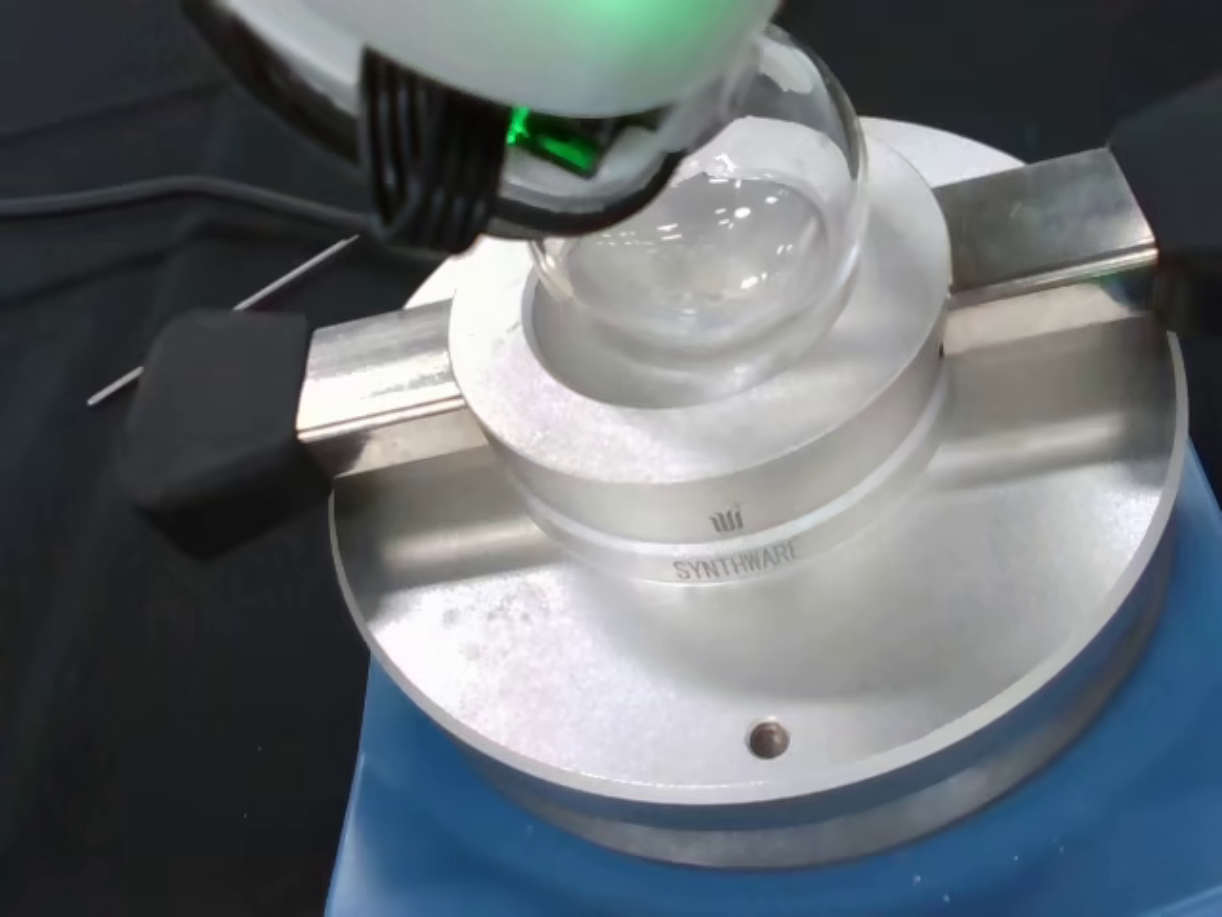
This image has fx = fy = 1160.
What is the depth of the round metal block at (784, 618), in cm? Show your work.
Real span ≈ 11.1 cm
Endpoints: (430, 714), (1169, 514)
Span in pixels = √((1169 − 430)² + (714 − 514)²) = 766 px
Distance from the camera = focal length × real span / span in pixels = 1160 × 11.1 / 766 = 16.8 cm
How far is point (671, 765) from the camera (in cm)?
16.1
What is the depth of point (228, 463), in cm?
18.4
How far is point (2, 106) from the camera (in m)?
0.507
